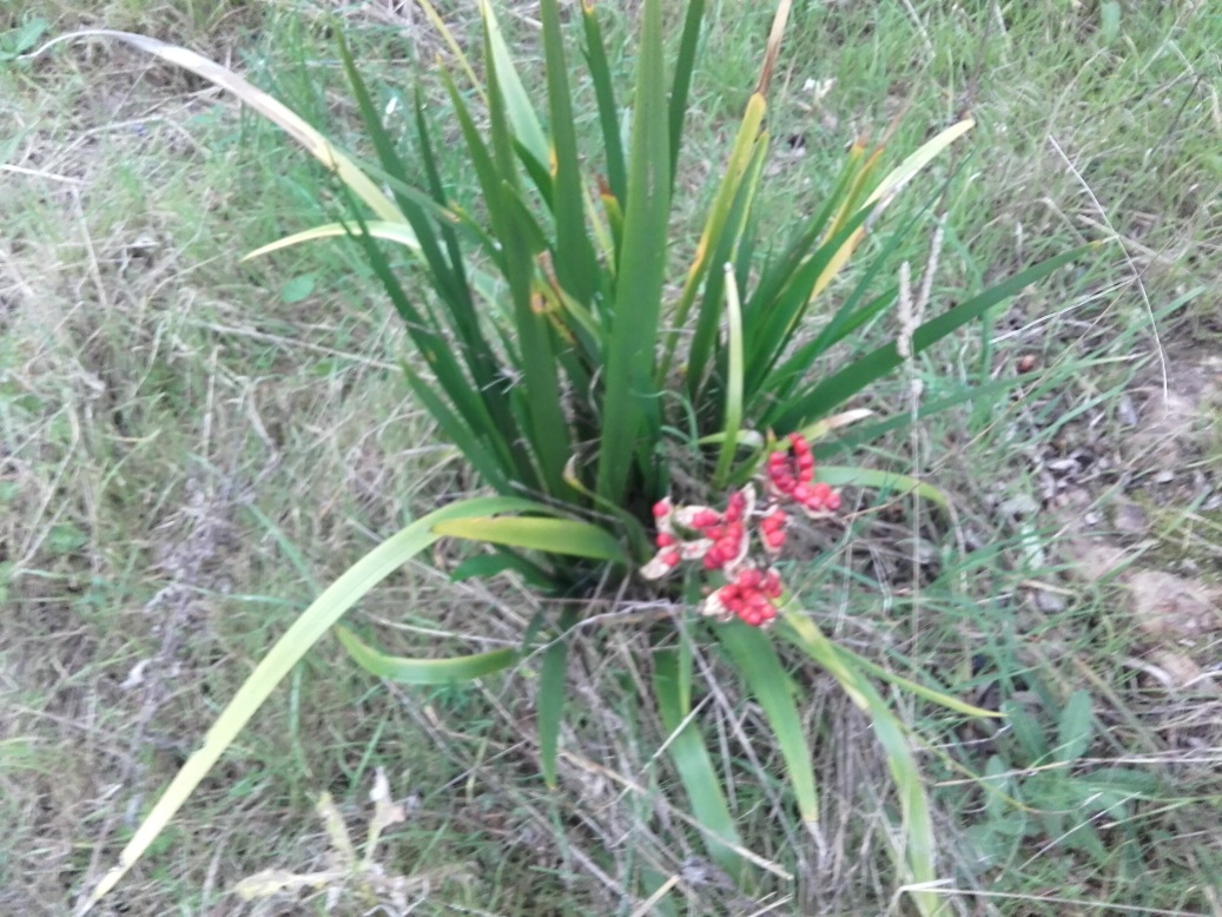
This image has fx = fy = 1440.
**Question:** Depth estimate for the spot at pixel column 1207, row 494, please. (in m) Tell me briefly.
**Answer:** Roughly 1.28 m from the viewpoint.

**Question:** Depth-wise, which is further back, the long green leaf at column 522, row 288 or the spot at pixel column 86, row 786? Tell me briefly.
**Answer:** It's the spot at pixel column 86, row 786.

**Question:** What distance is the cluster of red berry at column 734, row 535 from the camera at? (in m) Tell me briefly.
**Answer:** It's roughly 1.01 m from the lens.

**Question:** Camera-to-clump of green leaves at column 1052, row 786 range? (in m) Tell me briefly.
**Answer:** 1.14 m or so.

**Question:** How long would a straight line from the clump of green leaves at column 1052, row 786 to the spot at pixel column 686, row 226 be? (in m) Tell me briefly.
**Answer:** ~0.62 m

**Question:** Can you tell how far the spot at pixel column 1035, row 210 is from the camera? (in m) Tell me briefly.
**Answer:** About 1.43 m.

